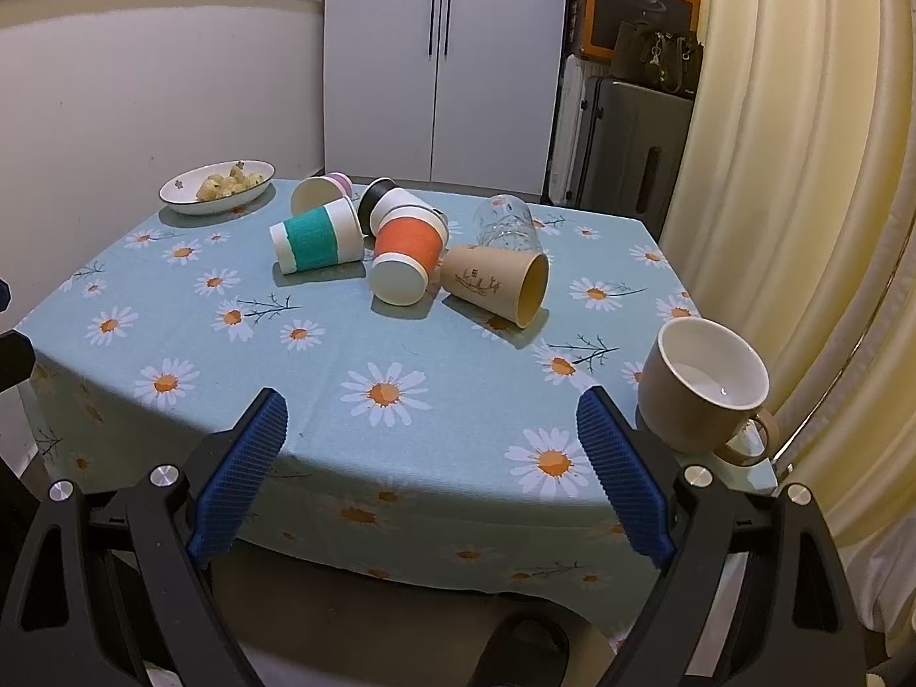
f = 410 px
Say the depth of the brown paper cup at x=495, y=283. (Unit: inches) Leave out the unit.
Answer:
14
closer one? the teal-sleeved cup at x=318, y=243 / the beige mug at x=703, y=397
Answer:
beige mug
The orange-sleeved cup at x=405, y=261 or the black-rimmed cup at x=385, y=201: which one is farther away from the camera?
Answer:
black-rimmed cup
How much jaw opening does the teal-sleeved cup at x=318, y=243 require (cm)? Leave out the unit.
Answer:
6
